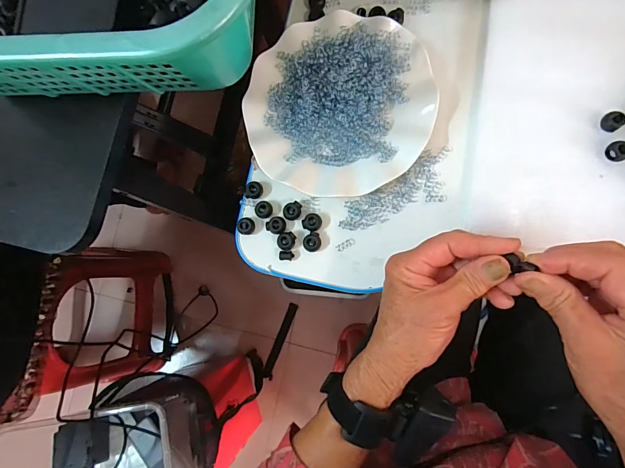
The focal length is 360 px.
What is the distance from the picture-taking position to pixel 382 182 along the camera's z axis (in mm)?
336

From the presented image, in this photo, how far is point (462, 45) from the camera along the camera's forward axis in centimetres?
36.4

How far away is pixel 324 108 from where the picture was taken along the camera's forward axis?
1.150ft

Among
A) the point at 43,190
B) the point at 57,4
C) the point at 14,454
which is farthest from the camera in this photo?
the point at 14,454

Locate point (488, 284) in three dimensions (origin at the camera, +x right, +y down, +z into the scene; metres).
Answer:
(0.125, 0.036, 0.253)

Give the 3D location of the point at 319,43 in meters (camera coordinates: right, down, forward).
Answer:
(0.007, -0.191, 0.359)

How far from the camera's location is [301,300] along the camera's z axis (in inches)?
39.33

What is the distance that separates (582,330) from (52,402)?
2.656 feet

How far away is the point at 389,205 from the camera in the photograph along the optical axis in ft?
1.152

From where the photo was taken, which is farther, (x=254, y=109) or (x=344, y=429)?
(x=254, y=109)

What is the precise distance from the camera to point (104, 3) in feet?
0.832

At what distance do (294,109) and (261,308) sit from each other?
74.5cm

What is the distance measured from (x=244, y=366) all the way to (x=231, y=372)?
0.267 feet

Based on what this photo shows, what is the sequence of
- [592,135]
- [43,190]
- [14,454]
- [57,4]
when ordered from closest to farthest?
[57,4] < [43,190] < [592,135] < [14,454]

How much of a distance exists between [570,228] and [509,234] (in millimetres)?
53

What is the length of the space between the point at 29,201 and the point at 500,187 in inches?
16.08

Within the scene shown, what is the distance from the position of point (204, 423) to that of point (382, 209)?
0.560 meters

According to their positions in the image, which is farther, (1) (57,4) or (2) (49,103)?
(2) (49,103)

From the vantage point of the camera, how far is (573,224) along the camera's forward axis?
0.321m

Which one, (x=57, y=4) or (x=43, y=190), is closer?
(x=57, y=4)

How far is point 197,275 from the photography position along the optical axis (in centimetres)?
106.4

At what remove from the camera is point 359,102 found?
34.4cm

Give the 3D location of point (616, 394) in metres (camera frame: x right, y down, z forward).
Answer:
(0.181, 0.095, 0.210)
